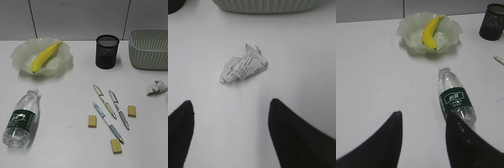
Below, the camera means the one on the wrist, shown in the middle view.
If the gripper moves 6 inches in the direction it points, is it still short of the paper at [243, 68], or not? No
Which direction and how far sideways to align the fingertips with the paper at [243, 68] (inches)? Centering the tool tip on the paper at [243, 68] calls for a sideways translation of 0.7 inches to the right.
